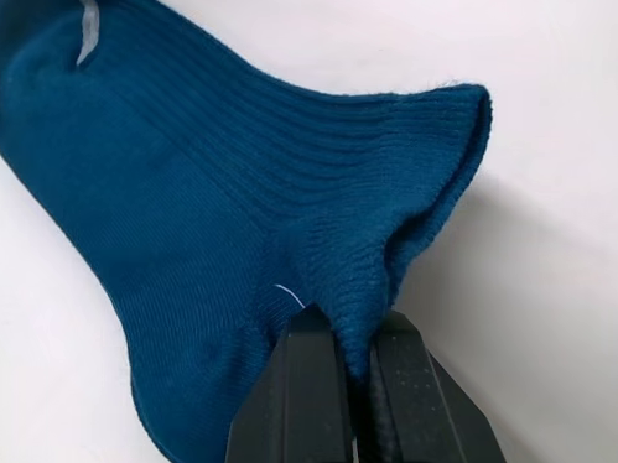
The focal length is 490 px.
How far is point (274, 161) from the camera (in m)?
0.130
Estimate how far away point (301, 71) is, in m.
0.154
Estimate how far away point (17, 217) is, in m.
0.165
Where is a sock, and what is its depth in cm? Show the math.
Location: (228, 198)
Edges: (136, 407), (238, 55)
Apparent size = √((238 − 136)² + (407 − 55)²) = 366 px
Physical size ≈ 10.5 cm
Depth = focal length × physical size ÷ apparent size = 490 × 10.5 ÷ 366 = 14.1 cm
